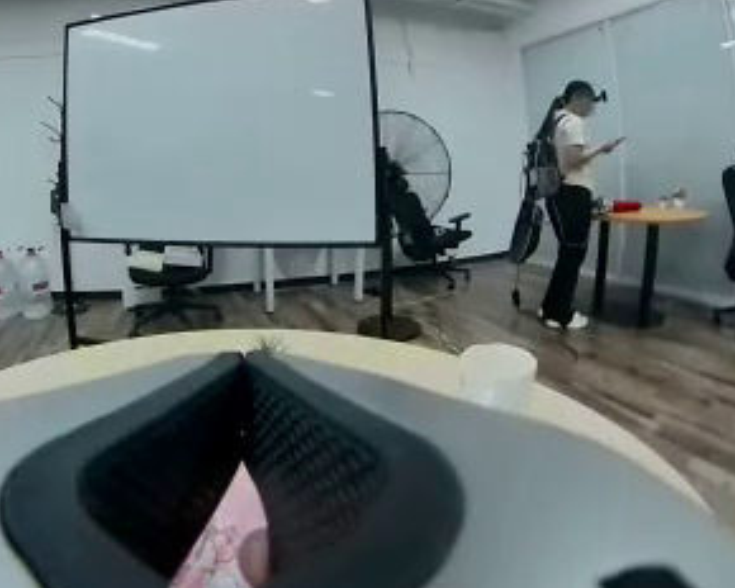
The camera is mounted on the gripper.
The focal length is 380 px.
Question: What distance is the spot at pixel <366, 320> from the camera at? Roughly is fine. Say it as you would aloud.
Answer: Nine feet.

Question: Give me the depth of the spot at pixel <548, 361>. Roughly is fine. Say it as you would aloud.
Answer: Eight feet.

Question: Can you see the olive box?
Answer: No.

